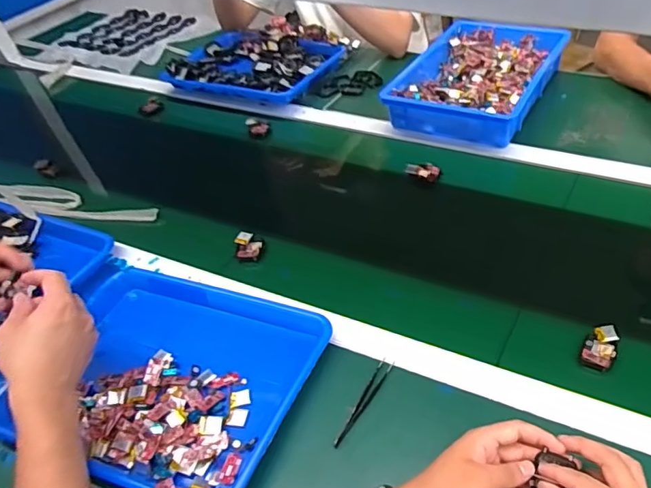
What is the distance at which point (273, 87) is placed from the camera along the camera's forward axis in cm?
103.6

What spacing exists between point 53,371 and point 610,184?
764 millimetres

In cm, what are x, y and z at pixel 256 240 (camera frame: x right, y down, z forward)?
(-9.2, 0.0, 76.5)

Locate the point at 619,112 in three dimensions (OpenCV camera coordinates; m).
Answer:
(0.507, -0.228, 0.830)

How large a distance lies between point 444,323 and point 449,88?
1.462 feet

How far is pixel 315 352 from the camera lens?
56.8 centimetres

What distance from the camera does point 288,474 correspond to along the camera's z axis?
0.488m

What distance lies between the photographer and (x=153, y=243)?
87.9 cm

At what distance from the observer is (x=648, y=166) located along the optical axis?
78.2 centimetres

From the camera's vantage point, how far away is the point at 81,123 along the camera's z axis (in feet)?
4.779

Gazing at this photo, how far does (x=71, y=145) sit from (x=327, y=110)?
879 millimetres

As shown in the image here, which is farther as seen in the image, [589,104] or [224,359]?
[589,104]

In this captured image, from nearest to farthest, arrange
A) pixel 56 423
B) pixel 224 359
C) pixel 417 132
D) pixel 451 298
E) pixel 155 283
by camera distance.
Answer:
pixel 56 423 < pixel 224 359 < pixel 155 283 < pixel 451 298 < pixel 417 132

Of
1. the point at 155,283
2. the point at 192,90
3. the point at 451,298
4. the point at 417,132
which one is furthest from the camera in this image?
the point at 192,90

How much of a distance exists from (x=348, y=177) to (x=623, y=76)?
0.728 m

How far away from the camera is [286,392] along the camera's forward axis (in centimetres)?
53.3

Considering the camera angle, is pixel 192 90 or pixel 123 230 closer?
pixel 123 230

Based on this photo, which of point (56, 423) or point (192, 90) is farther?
point (192, 90)

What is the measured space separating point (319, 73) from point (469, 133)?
0.368 meters

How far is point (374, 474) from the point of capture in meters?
0.481

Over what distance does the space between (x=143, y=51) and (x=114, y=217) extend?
0.589 metres

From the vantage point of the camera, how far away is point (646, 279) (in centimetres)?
103.3

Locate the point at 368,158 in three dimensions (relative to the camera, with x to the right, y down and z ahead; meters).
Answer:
(0.119, -0.207, 1.304)
